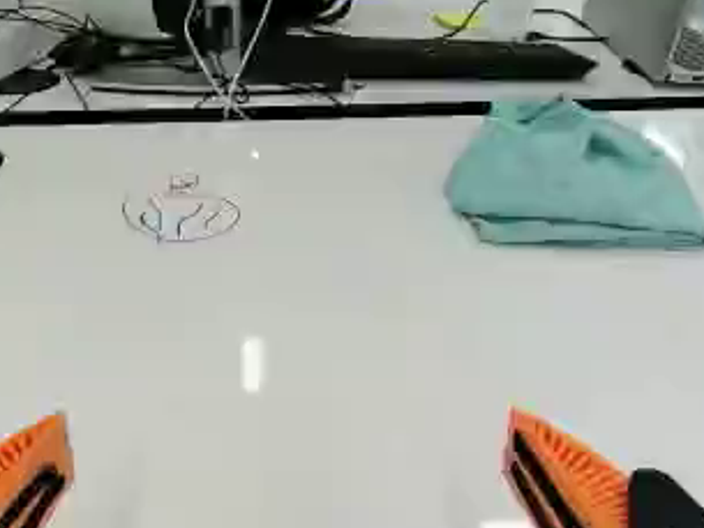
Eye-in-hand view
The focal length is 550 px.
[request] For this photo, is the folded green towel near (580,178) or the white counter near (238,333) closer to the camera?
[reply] white counter
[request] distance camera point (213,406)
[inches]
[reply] 10.9
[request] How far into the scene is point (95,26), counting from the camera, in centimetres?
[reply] 72.6
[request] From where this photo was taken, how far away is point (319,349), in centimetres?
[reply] 32.6
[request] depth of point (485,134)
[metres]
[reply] 0.518
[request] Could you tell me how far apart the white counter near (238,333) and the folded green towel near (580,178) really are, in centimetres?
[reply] 31.0
